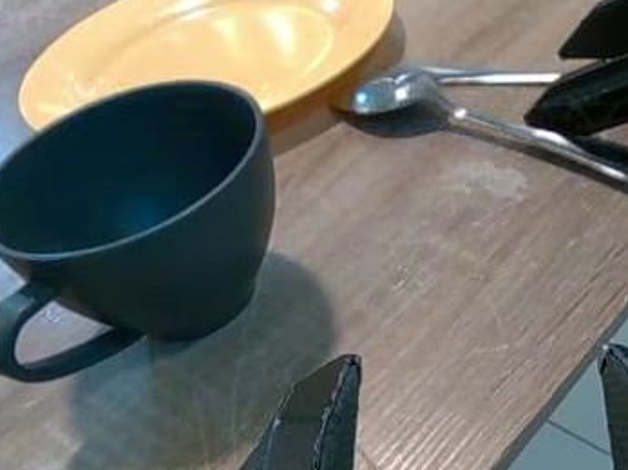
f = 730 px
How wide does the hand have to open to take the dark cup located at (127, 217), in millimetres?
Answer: 83
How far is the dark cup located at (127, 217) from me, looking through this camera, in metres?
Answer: 0.275
